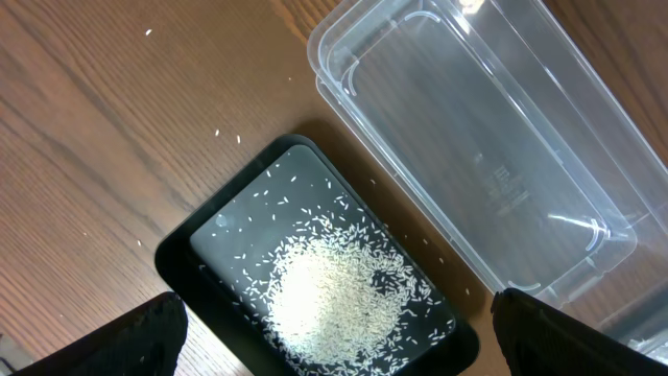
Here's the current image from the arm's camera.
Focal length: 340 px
(1) How far does the camera sit from the surface at <397, 226>?
Solution: 13.2 inches
(2) How far is the surface at <146, 197> from me, looking through this camera?
Solution: 13.5 inches
(3) Any idea how far the surface at <177, 279> is from the surface at <302, 97>?
Solution: 8.4 inches
(4) For the log: distance between the surface at <619, 322> and the surface at <29, 177>?
Solution: 24.3 inches
